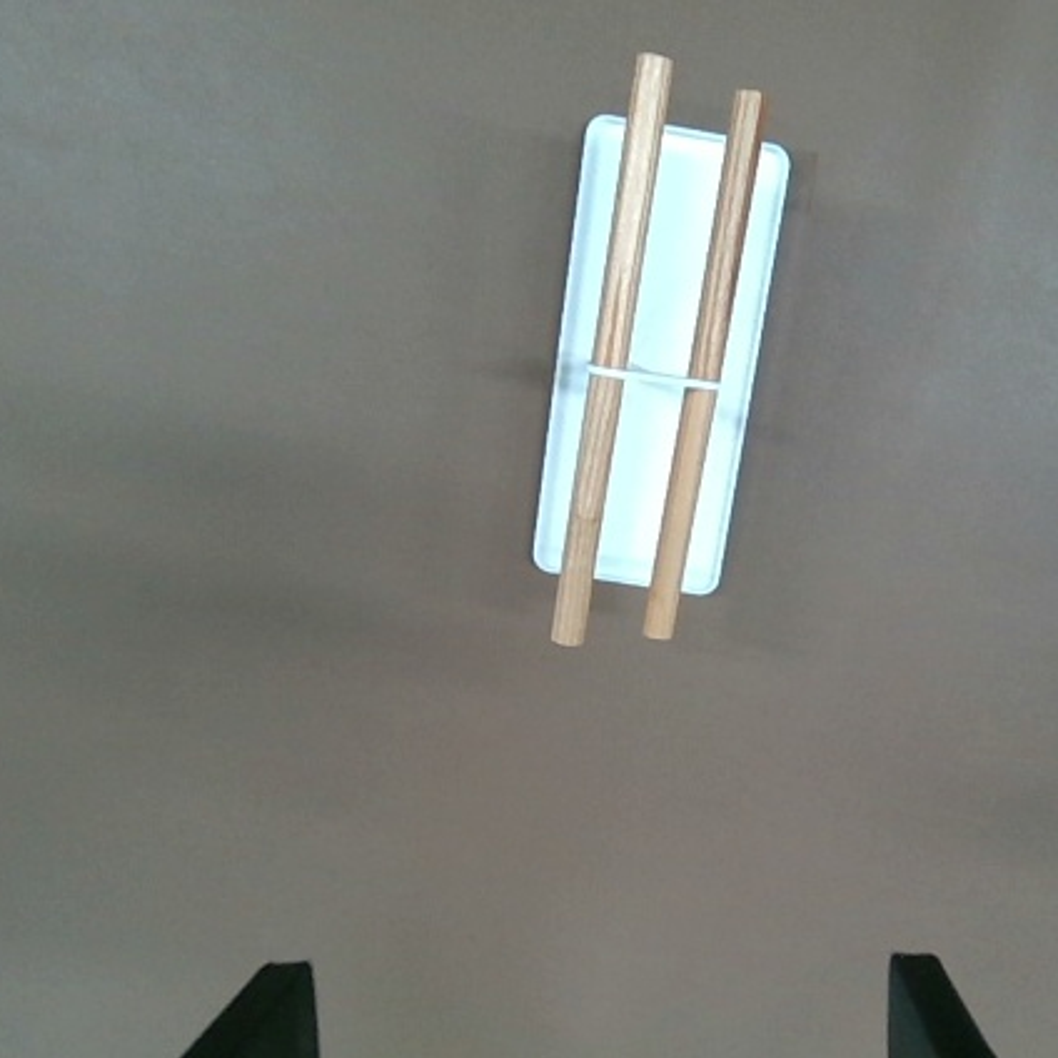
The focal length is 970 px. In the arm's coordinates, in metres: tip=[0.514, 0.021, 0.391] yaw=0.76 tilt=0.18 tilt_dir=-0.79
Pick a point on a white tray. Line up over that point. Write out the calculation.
White tray: pixel (692, 155)
Spot straight below the gripper: (646, 544)
Gap right in the picture ≈ 0.028 m
Gap up in the picture ≈ 0.197 m
Picture right, in the arm's axes = (cos(yaw), sin(yaw)) = (cos(0.76), sin(0.76)) = (0.725, 0.689)
Picture up, in the arm's axes = (-sin(yaw), cos(yaw)) = (-0.689, 0.725)
Move = gap right · picture right + gap up · picture up = 0.028 · (0.725, 0.689) + 0.197 · (-0.689, 0.725) = (-0.115, 0.162) m
New position = tip + move = (0.514, 0.021) + (-0.115, 0.162) = (0.399, 0.183) m
Distance to move = √((-0.115)² + 0.162²) = 0.199 m
Lined up before moving (within 0.02 m)? 0.199 ≥ 0.02, so no
